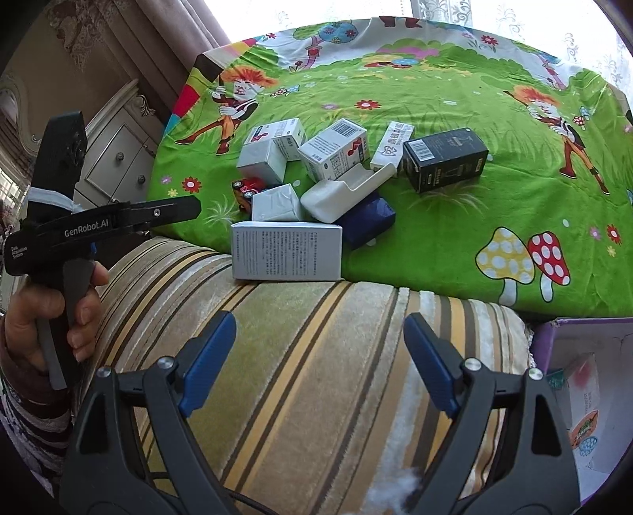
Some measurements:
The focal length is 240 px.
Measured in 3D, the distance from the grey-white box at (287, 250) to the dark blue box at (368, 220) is 0.074 meters.
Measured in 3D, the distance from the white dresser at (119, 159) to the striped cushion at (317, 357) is 0.733 meters.
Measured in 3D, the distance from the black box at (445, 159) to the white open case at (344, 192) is 0.100 meters.
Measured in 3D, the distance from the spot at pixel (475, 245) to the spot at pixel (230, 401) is 0.221 meters.
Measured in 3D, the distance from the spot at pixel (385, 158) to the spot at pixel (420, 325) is 0.191 meters.
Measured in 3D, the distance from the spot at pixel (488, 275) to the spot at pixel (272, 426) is 0.195 meters.
